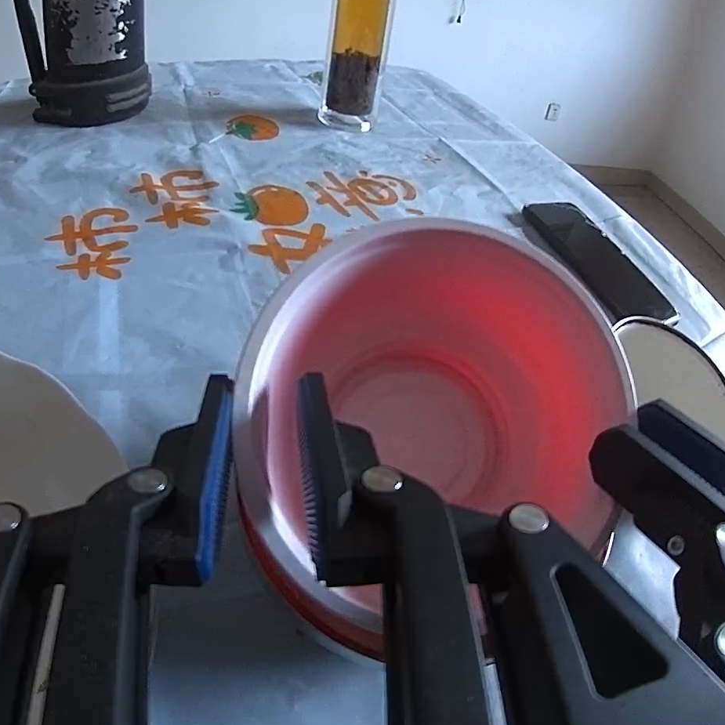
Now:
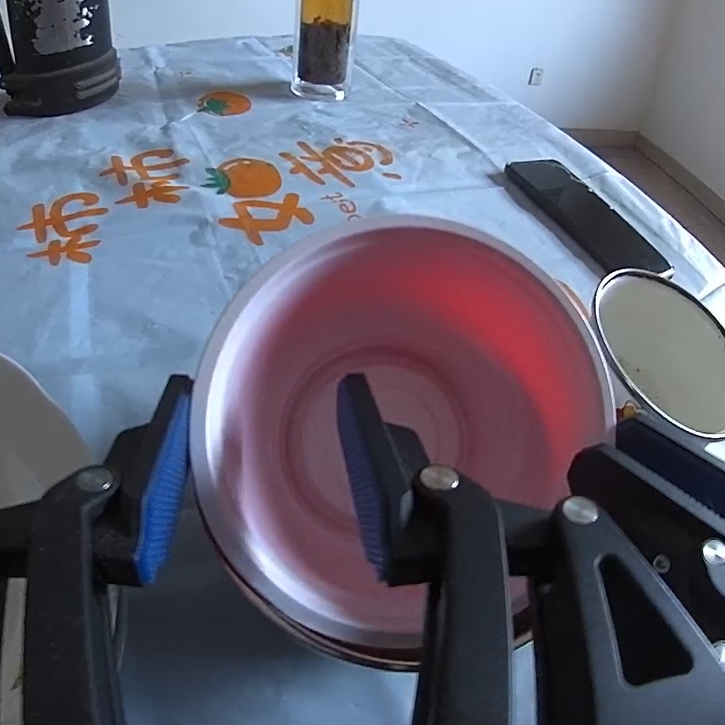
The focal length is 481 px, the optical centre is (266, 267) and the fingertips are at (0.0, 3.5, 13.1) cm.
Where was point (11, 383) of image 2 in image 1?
[46, 394]
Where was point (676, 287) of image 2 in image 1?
[680, 334]
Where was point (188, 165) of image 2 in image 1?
[217, 188]
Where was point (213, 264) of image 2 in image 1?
[241, 289]
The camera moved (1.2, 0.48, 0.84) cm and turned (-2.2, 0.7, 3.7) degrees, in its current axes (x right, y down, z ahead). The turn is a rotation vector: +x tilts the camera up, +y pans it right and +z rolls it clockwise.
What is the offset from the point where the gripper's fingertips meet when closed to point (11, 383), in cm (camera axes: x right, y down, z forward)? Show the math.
Match in image 1: (46, 394)
Lens distortion: too large to triangulate
Depth ≈ 14.5 cm
Right of the camera ≈ -8.7 cm
Down from the camera ≈ 4.0 cm
From the fingertips = (right, down, depth) - fingertips = (-8.7, 4.0, 14.5) - (0.0, 3.5, 13.1) = (-8.7, 0.5, 1.4) cm
Between the fingers? no
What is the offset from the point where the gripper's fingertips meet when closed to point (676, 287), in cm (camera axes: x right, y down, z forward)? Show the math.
Match in image 1: (680, 334)
Lens distortion: too large to triangulate
Depth ≈ 18.7 cm
Right of the camera ≈ 22.0 cm
Down from the camera ≈ 1.1 cm
From the fingertips = (right, down, depth) - fingertips = (22.0, 1.1, 18.7) - (0.0, 3.5, 13.1) = (22.0, -2.4, 5.6) cm
Between the fingers? no
